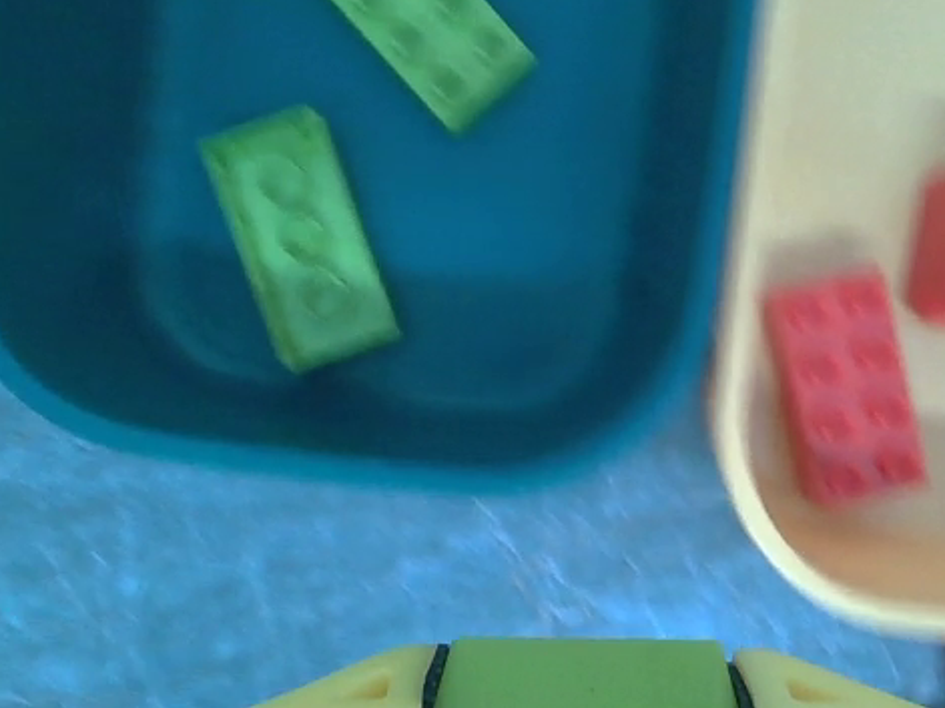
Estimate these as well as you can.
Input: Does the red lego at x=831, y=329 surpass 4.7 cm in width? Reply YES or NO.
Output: NO
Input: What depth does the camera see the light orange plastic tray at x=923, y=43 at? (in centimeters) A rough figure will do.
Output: 24
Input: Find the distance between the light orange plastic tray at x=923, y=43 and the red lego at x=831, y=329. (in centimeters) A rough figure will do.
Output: 10
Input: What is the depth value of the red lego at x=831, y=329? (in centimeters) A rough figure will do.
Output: 22
